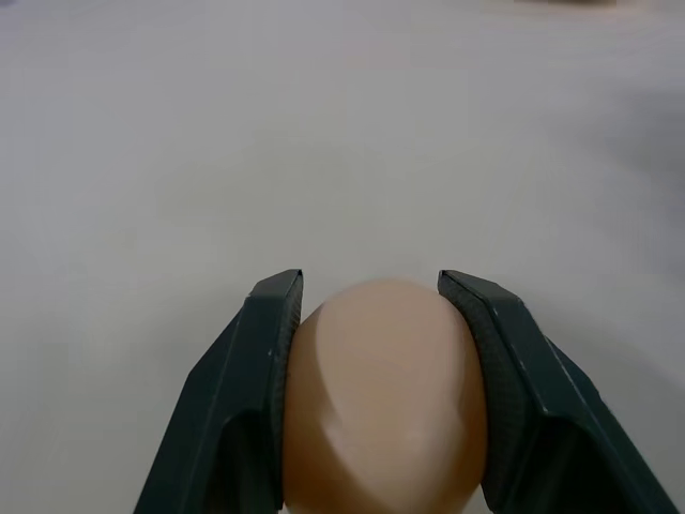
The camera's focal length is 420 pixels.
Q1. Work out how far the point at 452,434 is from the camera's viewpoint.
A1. 2.6 in.

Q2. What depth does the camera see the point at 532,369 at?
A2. 2.4 in.

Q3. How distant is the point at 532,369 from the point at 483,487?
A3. 0.9 in.

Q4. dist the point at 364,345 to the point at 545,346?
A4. 1.1 in.

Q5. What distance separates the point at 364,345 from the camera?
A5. 2.9 in.

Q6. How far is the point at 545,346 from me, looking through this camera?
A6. 2.6 in.

